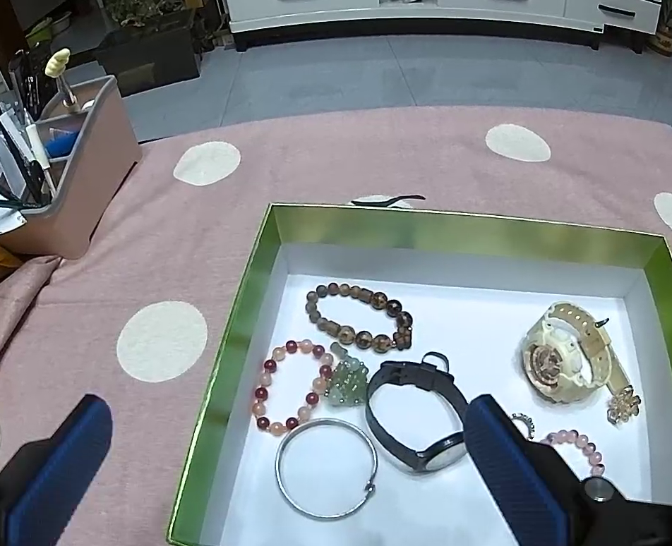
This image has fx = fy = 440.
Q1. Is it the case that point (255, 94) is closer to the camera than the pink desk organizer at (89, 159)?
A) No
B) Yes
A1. A

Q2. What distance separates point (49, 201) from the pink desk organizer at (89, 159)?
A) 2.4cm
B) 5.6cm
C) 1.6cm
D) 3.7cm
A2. B

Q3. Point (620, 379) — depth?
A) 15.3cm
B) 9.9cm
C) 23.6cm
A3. C

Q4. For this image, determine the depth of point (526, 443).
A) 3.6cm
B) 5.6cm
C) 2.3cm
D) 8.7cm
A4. D

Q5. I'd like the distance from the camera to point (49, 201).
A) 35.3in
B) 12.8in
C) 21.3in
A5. B

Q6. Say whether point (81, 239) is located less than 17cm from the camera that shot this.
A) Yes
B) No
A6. B

